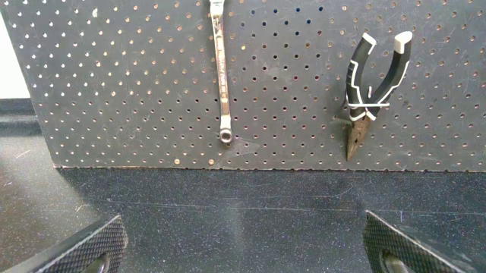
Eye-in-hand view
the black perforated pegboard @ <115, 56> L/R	Left.
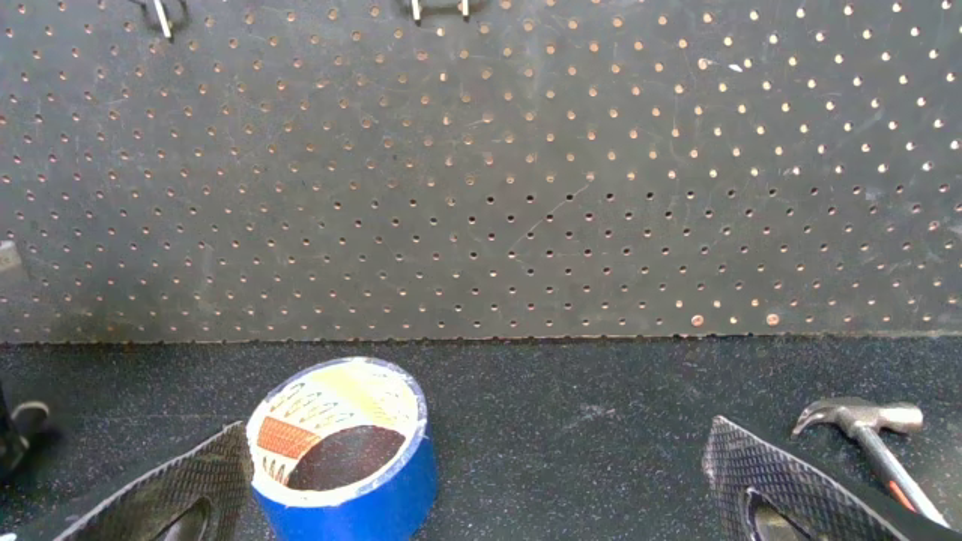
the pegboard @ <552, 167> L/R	Right.
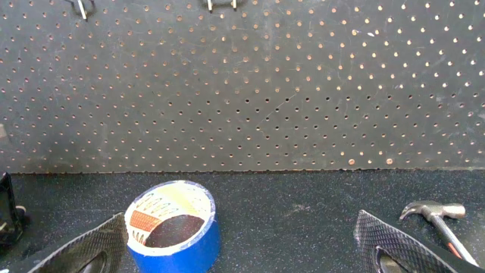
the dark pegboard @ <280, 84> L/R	Right.
